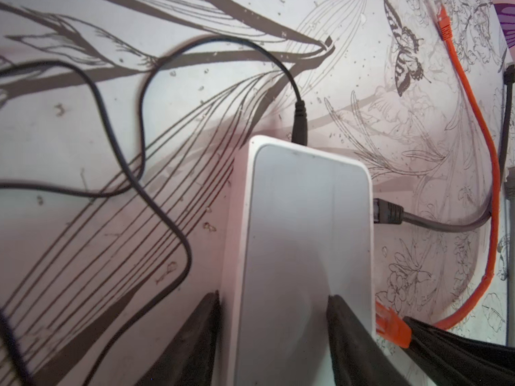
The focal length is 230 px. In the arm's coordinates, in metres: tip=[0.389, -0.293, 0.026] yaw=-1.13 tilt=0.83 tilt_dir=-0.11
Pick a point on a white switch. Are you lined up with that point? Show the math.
White switch: pixel (308, 226)
Going straight down, the gripper lands at: (270, 310)
Offset right in the image ≈ 0.012 m
Offset up in the image ≈ 0.032 m
Image right, in the arm's axes = (cos(yaw), sin(yaw)) = (cos(-1.13), sin(-1.13)) = (0.427, -0.904)
Image up, in the arm's axes = (-sin(yaw), cos(yaw)) = (0.904, 0.427)
Move = offset right × image right + offset up × image up = 0.012 × (0.427, -0.904) + 0.032 × (0.904, 0.427) = (0.034, 0.003) m
New position = tip + move = (0.389, -0.293) + (0.034, 0.003) = (0.423, -0.290) m
Distance to move = √(0.034² + 0.003²) = 0.034 m
Lined up (within 0.02 m)? 0.034 ≥ 0.02, so no
